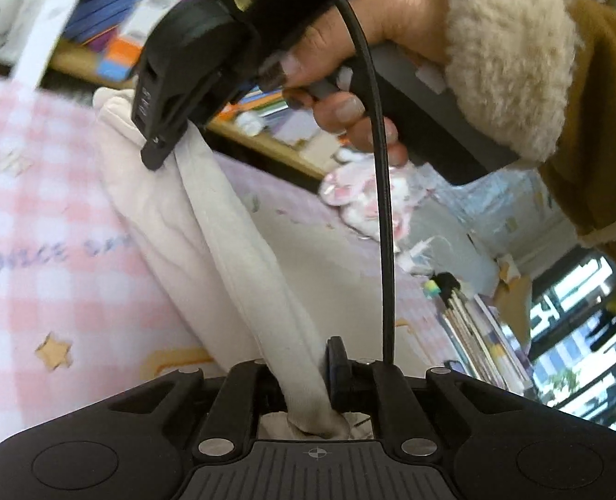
### Work out how far the spot at pixel (368, 209) is from the camera's viewpoint. (in m) Just the number.
0.702

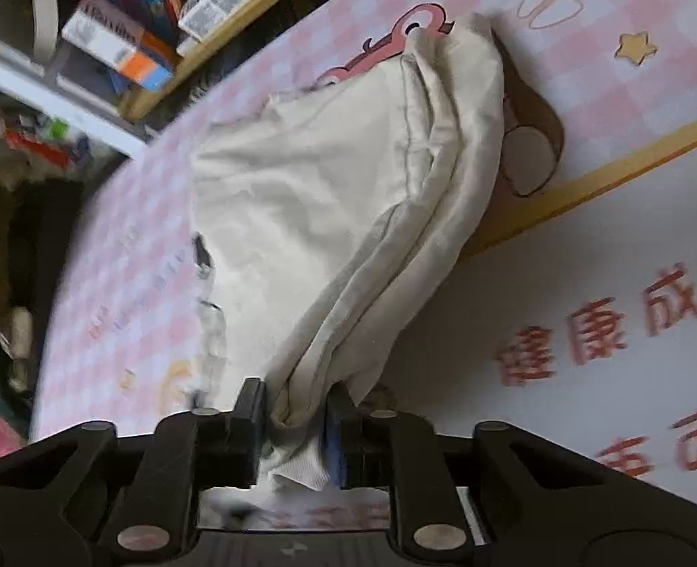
### Work out how far the spot at pixel (463, 95) is from the camera's viewpoint. (in m) Just the number.
0.260

